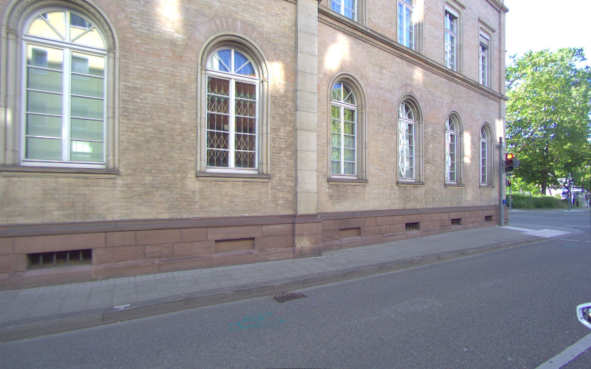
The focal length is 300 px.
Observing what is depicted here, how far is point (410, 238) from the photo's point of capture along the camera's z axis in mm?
9428

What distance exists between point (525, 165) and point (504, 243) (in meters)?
37.2

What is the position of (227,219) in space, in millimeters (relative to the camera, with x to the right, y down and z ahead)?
(-1439, 640, 6179)

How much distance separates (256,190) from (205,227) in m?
1.31

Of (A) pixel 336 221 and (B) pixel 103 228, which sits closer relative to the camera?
(B) pixel 103 228

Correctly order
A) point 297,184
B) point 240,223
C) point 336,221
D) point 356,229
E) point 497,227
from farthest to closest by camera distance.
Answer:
point 497,227
point 356,229
point 336,221
point 297,184
point 240,223

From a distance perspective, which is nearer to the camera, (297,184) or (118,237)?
(118,237)

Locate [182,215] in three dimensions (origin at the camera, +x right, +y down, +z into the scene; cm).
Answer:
(-222, 52, 581)

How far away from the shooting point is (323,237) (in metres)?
7.72

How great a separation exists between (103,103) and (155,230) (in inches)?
92.2

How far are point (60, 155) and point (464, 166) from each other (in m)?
13.2

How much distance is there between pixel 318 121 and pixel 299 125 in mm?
905

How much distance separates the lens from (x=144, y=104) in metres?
5.51

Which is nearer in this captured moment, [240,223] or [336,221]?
[240,223]

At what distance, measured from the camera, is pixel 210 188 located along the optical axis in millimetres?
6090

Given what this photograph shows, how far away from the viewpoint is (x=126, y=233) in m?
5.32

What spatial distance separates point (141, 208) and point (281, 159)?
9.71 ft

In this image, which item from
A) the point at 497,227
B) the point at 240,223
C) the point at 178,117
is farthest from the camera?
the point at 497,227

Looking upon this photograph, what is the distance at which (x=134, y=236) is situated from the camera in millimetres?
5328

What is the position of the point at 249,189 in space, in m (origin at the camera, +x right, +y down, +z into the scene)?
(-1.03, 0.06, 6.45)

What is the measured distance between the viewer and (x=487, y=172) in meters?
14.2

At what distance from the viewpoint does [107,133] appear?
17.3ft

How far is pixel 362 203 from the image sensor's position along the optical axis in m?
8.74
